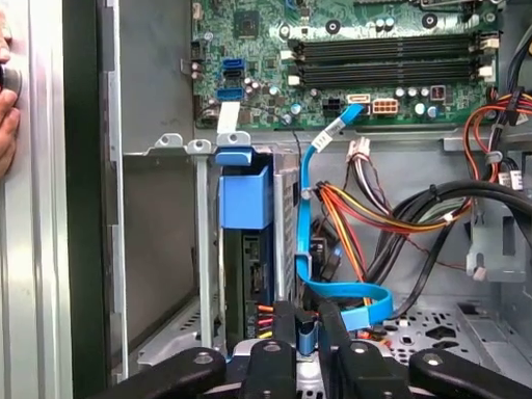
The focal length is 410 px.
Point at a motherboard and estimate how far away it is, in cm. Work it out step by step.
Position in the image: (315, 21)
Opposite edges: (192, 17), (500, 17)
Span in the image = 500 - 192 = 308 px
True span ≈ 24.6 cm
Distance = focal length · true span / span in the image = 410 · 24.6 / 308 = 32.7 cm
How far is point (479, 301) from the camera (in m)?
0.33
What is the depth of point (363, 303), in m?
0.28
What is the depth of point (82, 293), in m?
0.20
